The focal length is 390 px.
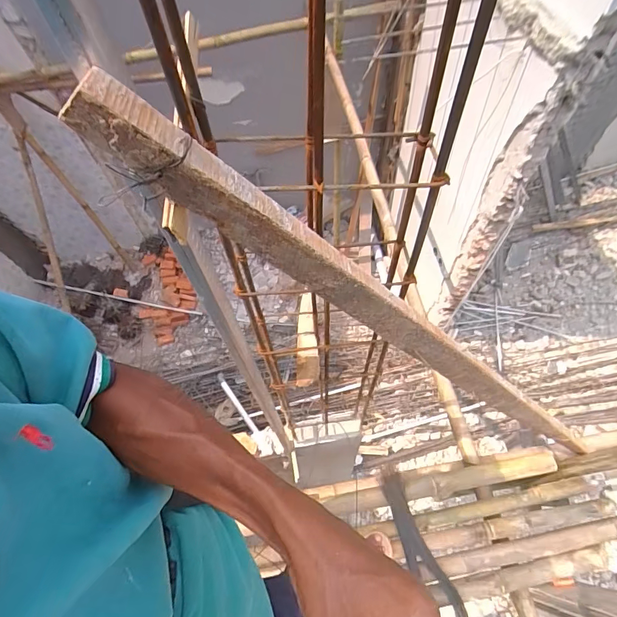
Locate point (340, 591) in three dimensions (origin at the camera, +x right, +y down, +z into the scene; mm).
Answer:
(20, 177, 247)

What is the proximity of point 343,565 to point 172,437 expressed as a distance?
15.7 centimetres

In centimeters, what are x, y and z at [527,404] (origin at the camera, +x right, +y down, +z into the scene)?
(42.8, 18.8, 76.3)

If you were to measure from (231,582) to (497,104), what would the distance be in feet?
7.37

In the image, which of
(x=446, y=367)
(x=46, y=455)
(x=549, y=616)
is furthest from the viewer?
(x=549, y=616)

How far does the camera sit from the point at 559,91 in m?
1.47

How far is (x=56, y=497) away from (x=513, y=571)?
1236 millimetres

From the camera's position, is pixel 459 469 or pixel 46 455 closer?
pixel 46 455

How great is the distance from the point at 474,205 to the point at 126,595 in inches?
91.93

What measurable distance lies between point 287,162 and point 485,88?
6.192 feet

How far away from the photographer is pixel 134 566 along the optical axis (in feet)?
1.03

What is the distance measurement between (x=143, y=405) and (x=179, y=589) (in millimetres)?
184

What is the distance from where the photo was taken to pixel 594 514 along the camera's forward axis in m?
1.07

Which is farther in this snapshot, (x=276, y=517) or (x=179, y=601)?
(x=179, y=601)

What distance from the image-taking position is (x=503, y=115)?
1943 millimetres

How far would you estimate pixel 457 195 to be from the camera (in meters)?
2.50

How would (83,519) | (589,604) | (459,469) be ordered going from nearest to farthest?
(83,519), (459,469), (589,604)

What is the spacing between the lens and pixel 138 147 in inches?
9.34

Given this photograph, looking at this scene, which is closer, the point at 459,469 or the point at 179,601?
the point at 179,601

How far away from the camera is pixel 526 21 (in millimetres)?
1552

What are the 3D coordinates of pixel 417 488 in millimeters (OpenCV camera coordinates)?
(332, 545, 1194)

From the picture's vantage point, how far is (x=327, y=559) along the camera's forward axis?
259mm

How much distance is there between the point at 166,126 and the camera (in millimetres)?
243
